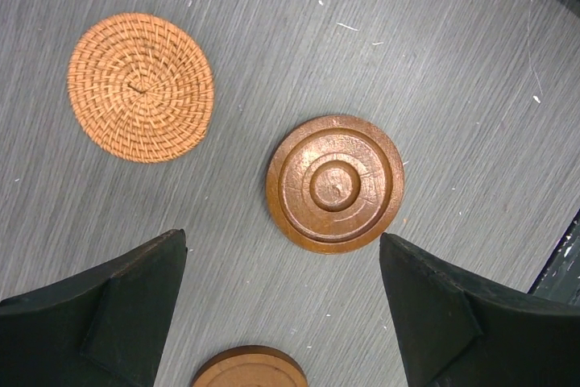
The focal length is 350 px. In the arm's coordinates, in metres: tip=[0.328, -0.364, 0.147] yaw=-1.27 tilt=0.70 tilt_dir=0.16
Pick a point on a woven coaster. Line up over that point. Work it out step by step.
Woven coaster: pixel (138, 76)
Going straight down, the gripper lands at: (265, 192)
Error right in the image ≈ -0.086 m
Error up in the image ≈ 0.081 m
Image right, in the arm's axes = (cos(yaw), sin(yaw)) = (cos(-1.27), sin(-1.27)) = (0.296, -0.955)
Image up, in the arm's axes = (-sin(yaw), cos(yaw)) = (0.955, 0.296)
Move = error right · image right + error up · image up = -0.086 · (0.296, -0.955) + 0.081 · (0.955, 0.296) = (0.052, 0.106) m
Target = tip + move = (0.328, -0.364) + (0.052, 0.106) = (0.380, -0.258) m
Length of the move = √(0.052² + 0.106²) = 0.118 m
Lined up before the move (within 0.02 m)? 0.118 ≥ 0.02, so no
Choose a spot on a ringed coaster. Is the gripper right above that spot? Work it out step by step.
Ringed coaster: pixel (336, 168)
Going straight down, the gripper lands at: (265, 192)
Error right in the image ≈ 0.054 m
Error up in the image ≈ 0.017 m
Image right, in the arm's axes = (cos(yaw), sin(yaw)) = (cos(-1.27), sin(-1.27)) = (0.296, -0.955)
Image up, in the arm's axes = (-sin(yaw), cos(yaw)) = (0.955, 0.296)
Move = error right · image right + error up · image up = 0.054 · (0.296, -0.955) + 0.017 · (0.955, 0.296) = (0.032, -0.047) m
Target = tip + move = (0.328, -0.364) + (0.032, -0.047) = (0.360, -0.411) m
Length of the move = √(0.032² + (-0.047)²) = 0.057 m
Lined up (within 0.02 m)? 0.057 ≥ 0.02, so no
